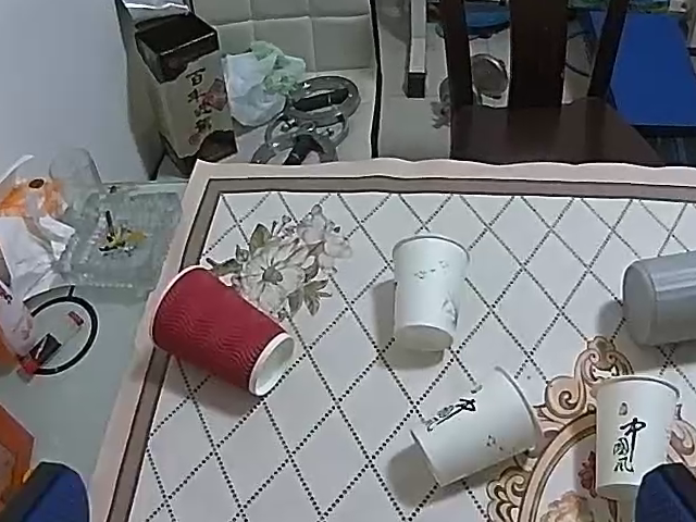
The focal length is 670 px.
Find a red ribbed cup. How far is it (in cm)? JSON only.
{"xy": [220, 330], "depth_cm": 55.6}
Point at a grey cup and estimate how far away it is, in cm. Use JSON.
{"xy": [685, 294], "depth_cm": 53.1}
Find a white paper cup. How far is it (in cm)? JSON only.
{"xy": [475, 427], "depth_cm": 48.9}
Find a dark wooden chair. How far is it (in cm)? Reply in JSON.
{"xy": [533, 3], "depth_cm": 117.4}
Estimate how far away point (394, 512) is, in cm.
51.1
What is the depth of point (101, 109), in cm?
104.6
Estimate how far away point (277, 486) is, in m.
0.53
